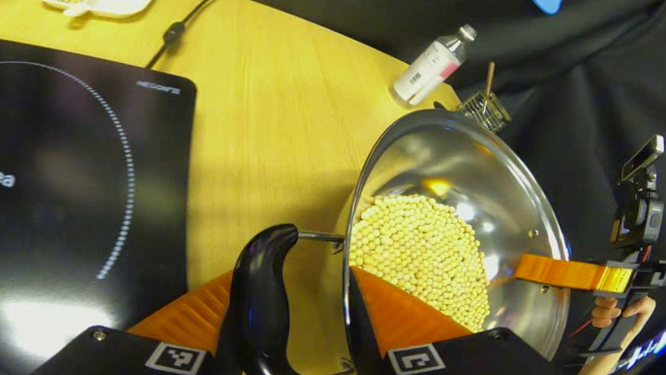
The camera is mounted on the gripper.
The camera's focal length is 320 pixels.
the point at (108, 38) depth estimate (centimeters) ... 22.8
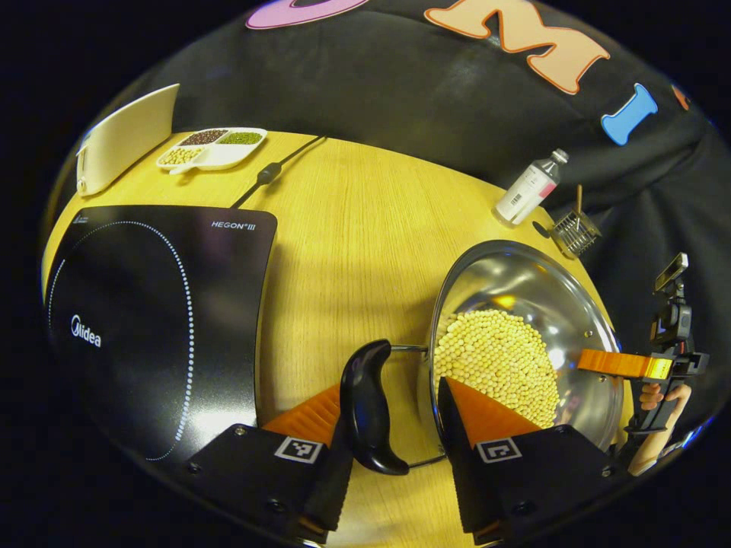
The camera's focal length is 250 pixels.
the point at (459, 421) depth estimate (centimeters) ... 8.2
